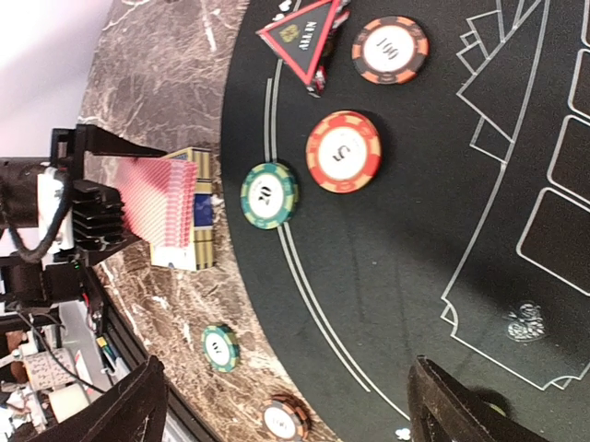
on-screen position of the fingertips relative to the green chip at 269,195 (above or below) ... below
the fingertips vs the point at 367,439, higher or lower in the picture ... higher
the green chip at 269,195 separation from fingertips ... 11.6 cm
